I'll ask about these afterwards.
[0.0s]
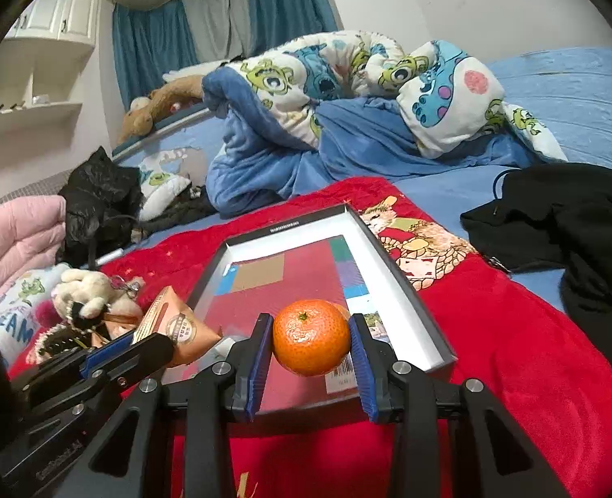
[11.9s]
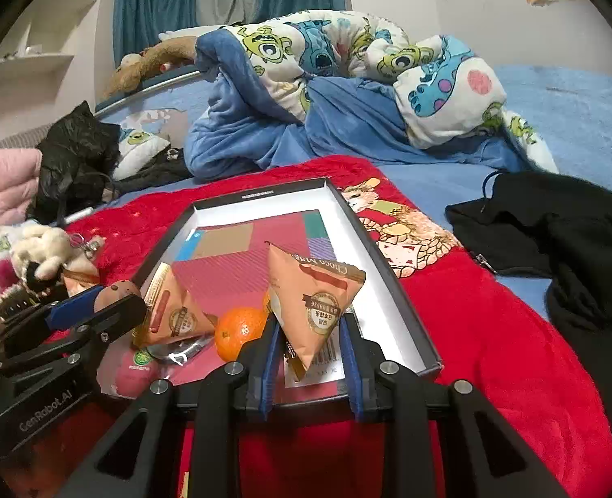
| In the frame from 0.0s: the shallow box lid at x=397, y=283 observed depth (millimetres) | 202 |
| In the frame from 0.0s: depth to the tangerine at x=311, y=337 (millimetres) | 102 |
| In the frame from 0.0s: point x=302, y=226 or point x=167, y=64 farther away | point x=167, y=64 |
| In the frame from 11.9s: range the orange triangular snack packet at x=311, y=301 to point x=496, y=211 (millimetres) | 312 |
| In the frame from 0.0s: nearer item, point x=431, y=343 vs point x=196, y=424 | point x=196, y=424 |
